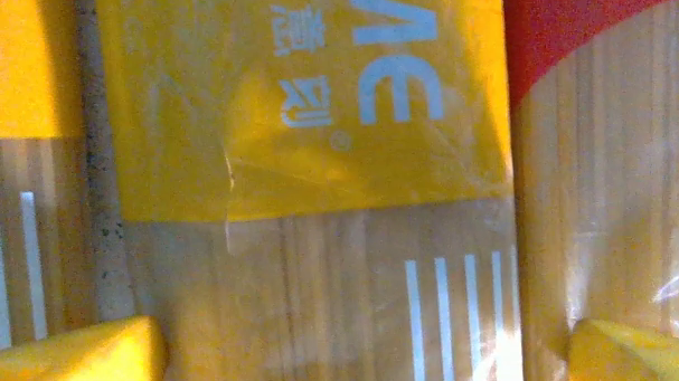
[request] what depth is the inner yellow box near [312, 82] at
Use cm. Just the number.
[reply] 8.0
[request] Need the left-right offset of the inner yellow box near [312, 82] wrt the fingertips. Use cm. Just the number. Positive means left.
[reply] 1.0
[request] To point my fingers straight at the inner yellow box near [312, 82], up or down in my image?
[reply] up
